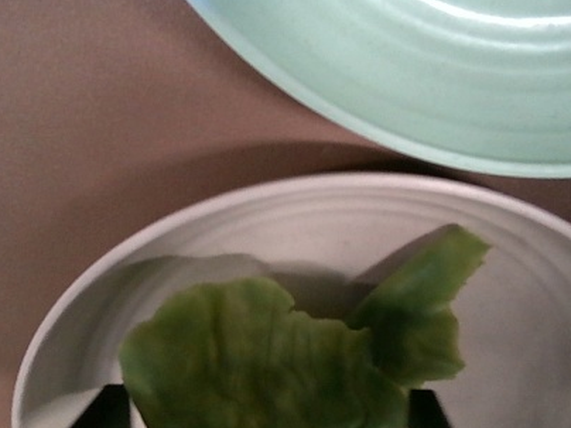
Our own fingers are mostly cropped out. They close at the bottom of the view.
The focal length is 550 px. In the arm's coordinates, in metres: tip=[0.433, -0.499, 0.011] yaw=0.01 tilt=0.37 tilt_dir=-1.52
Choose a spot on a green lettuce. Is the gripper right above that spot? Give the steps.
Green lettuce: pixel (273, 407)
Going straight down, the gripper lands at: (269, 422)
Offset right in the picture ≈ 0.002 m
Offset up in the picture ≈ 0.026 m
Picture right, in the arm's axes = (cos(yaw), sin(yaw)) = (cos(0.01), sin(0.01)) = (1.000, 0.010)
Picture up, in the arm's axes = (-sin(yaw), cos(yaw)) = (-0.010, 1.000)
Move = offset right * picture right + offset up * picture up = 0.002 * (1.000, 0.010) + 0.026 * (-0.010, 1.000) = (0.002, 0.026) m
Target = tip + move = (0.433, -0.499) + (0.002, 0.026) = (0.435, -0.473) m
Length of the move = sqrt(0.002^2 + 0.026^2) = 0.026 m
Lined up (within 0.02 m)? 0.026 >= 0.02, so no
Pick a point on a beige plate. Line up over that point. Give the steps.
Beige plate: pixel (554, 294)
Going straight down, the gripper lands at: (269, 422)
Offset right in the picture ≈ 0.083 m
Offset up in the picture ≈ 0.037 m
Picture right, in the arm's axes = (cos(yaw), sin(yaw)) = (cos(0.01), sin(0.01)) = (1.000, 0.010)
Picture up, in the arm's axes = (-sin(yaw), cos(yaw)) = (-0.010, 1.000)
Move = offset right * picture right + offset up * picture up = 0.083 * (1.000, 0.010) + 0.037 * (-0.010, 1.000) = (0.083, 0.038) m
Target = tip + move = (0.433, -0.499) + (0.083, 0.038) = (0.516, -0.461) m
Length of the move = sqrt(0.083^2 + 0.038^2) = 0.091 m
Lined up before the move (within 0.02 m)? 0.091 >= 0.02, so no
